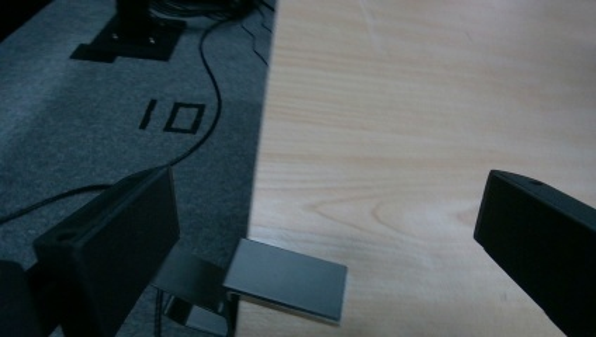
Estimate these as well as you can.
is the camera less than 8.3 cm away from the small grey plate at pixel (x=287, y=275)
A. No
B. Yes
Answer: A
